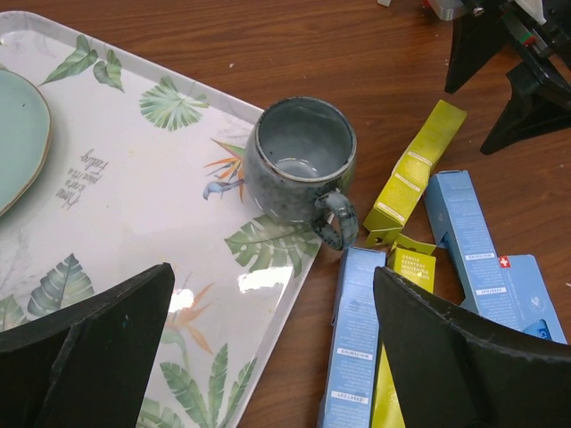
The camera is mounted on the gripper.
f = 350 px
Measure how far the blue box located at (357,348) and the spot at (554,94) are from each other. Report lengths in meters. About 0.222 m, straight-line.
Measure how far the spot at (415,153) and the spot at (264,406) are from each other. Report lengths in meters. About 0.259 m, straight-line.
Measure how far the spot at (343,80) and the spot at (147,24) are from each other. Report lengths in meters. About 0.252 m, straight-line.
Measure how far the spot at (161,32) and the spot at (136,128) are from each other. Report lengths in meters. About 0.150 m, straight-line.
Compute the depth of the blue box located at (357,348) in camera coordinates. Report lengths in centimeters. Around 26.3 cm.
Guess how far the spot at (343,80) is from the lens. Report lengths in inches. 16.4 in or so.
